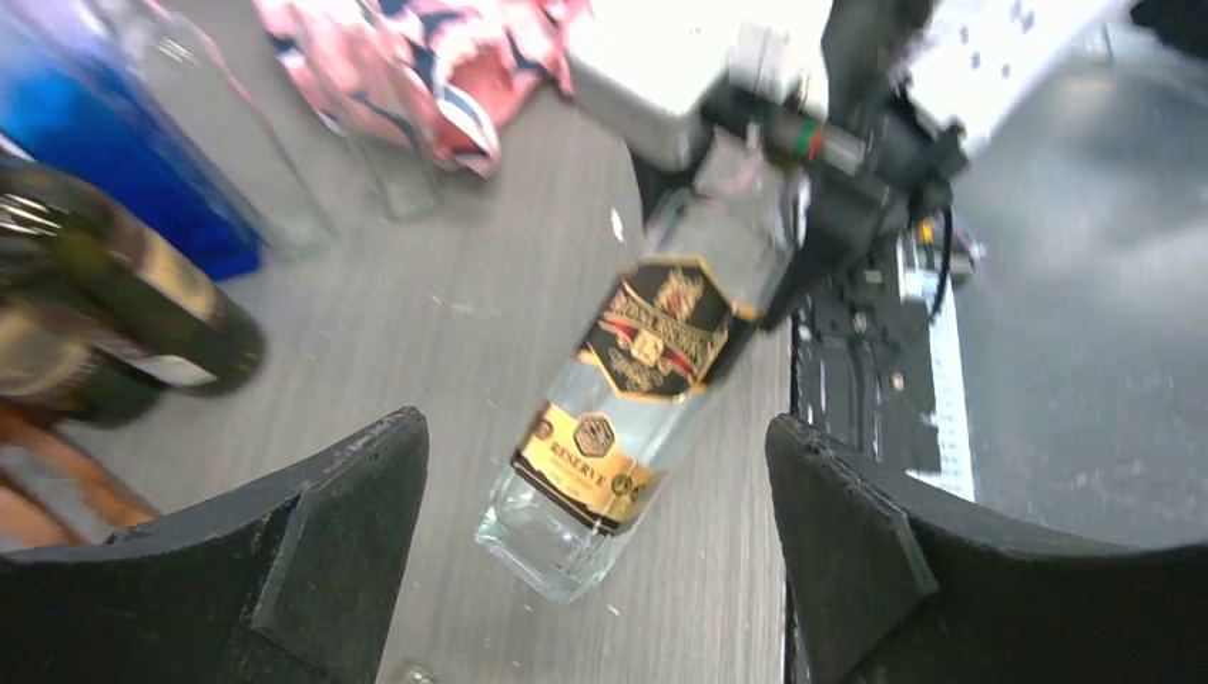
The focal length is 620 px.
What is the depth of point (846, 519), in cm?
9.7
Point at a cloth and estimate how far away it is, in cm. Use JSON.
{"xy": [433, 64], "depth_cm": 45.7}
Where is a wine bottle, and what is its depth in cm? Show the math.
Location: (597, 455)
Edge pixels: (521, 579), (745, 208)
Span in pixels = √((745 - 521)² + (579 - 208)²) = 433 px
Real span ≈ 20.5 cm
Distance = focal length · real span / span in pixels = 620 · 20.5 / 433 = 29.4 cm
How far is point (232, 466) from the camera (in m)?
0.451
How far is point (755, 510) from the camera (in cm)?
44.0
